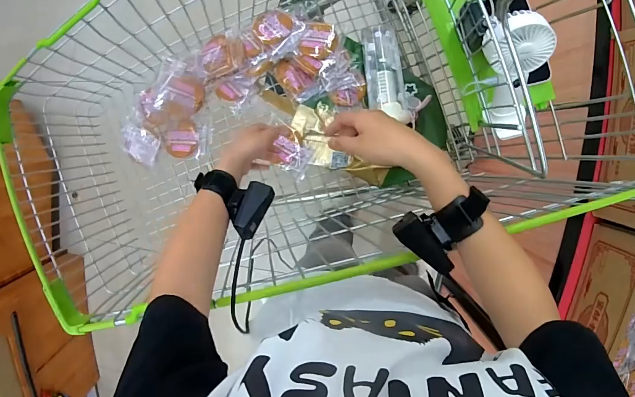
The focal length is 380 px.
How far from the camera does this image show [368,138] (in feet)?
1.196

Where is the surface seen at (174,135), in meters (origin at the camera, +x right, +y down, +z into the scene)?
(-0.292, -0.130, 0.728)

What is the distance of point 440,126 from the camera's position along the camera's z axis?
0.765m

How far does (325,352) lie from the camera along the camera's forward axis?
0.762 feet

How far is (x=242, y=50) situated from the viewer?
26.87 inches

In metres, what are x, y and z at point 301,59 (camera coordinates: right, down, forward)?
(-0.034, -0.273, 0.710)

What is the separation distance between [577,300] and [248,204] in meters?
0.626

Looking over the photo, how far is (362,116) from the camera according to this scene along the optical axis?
0.386 metres

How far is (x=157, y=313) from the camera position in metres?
0.320

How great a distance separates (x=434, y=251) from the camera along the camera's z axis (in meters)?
0.363

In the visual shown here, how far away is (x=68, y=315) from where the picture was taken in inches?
18.57

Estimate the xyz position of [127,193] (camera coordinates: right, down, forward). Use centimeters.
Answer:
(-41.4, -1.6, 75.3)

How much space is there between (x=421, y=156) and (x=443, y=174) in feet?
0.087

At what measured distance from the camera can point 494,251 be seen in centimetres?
31.8

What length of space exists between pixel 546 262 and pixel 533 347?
443 millimetres

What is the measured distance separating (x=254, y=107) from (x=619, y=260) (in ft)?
2.485
